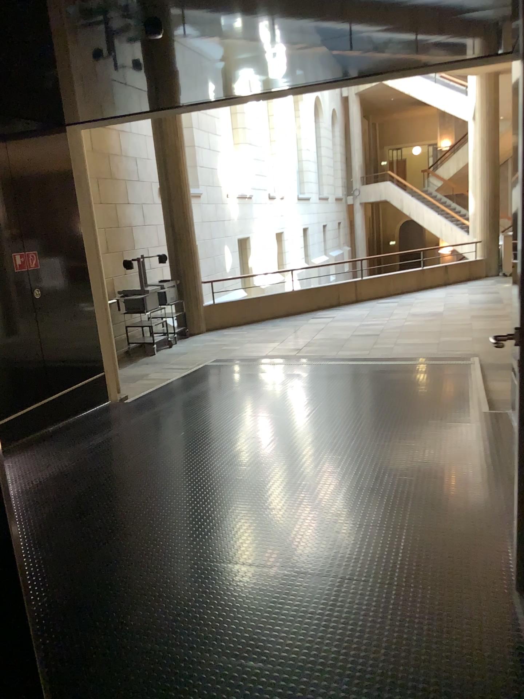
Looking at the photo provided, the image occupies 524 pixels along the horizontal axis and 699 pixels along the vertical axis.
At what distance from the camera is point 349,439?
4336mm

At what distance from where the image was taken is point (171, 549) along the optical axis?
294 centimetres

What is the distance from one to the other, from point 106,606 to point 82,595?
0.16 m

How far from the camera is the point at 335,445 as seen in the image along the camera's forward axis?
14.0ft

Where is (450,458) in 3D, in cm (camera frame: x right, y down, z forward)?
(124, 77, 381)

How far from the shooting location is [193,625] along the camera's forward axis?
2316 mm

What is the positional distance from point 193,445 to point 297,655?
7.87 feet

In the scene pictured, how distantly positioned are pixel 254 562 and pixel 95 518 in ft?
3.52

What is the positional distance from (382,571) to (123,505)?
64.7 inches

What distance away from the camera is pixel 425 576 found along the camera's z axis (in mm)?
2553

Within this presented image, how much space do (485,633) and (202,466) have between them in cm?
229

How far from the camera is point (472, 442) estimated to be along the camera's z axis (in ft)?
13.2

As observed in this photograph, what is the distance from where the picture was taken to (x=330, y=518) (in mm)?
3197

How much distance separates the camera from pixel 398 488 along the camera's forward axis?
3.49m

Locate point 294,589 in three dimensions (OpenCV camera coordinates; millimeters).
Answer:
(147, 1075, 2518)

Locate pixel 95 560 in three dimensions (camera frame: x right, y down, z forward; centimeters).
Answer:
(-81, 107, 285)

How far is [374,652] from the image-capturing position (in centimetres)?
208
